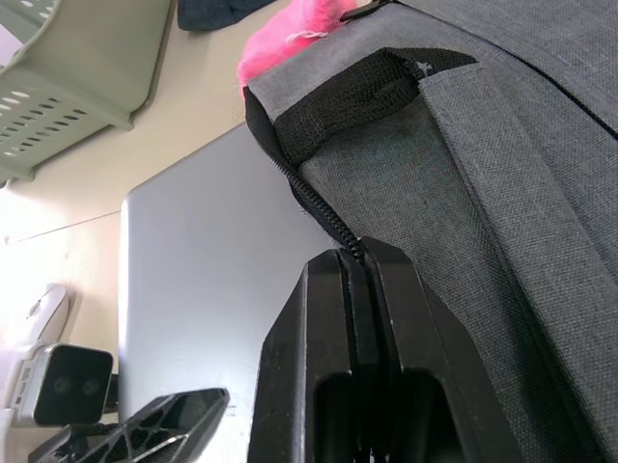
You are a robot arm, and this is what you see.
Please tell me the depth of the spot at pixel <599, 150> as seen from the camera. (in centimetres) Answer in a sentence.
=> The distance from the camera to the spot at pixel <599, 150> is 10.1 centimetres.
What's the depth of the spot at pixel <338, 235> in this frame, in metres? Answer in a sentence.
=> The spot at pixel <338, 235> lies at roughly 0.098 metres from the camera.
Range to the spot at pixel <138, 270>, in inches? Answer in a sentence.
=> From the viewpoint of this photo, the spot at pixel <138, 270> is 8.8 inches away.
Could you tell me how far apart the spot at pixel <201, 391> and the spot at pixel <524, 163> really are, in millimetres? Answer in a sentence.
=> The Euclidean distance from the spot at pixel <201, 391> to the spot at pixel <524, 163> measures 151 millimetres.
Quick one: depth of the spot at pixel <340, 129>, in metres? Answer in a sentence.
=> The spot at pixel <340, 129> has a depth from the camera of 0.120 metres.
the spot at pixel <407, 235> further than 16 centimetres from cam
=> no
